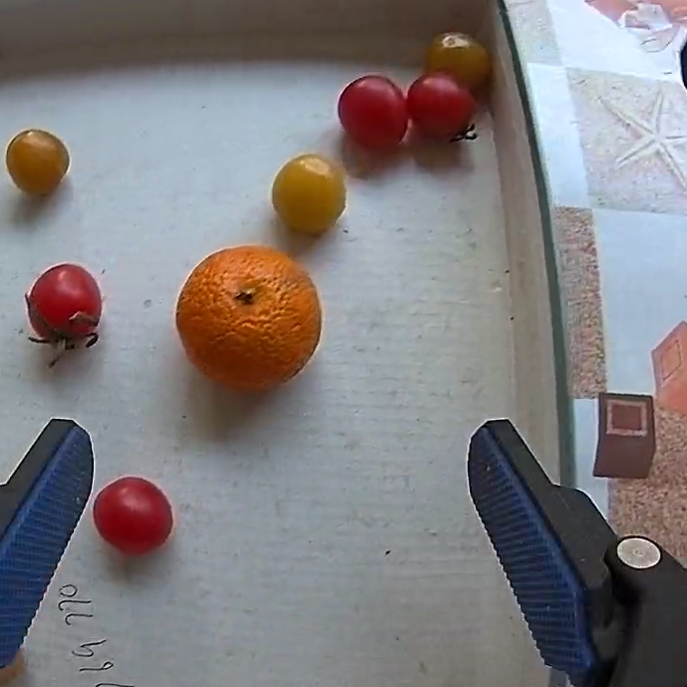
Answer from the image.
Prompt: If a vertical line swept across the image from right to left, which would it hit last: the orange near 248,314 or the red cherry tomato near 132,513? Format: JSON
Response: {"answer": "the red cherry tomato"}

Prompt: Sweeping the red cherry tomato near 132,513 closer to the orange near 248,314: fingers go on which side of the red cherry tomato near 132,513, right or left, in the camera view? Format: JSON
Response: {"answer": "left"}

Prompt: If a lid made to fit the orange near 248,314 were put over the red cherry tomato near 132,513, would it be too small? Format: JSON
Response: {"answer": "no"}

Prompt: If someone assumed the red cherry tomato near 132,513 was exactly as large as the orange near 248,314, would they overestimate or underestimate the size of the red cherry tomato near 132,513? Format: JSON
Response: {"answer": "overestimate"}

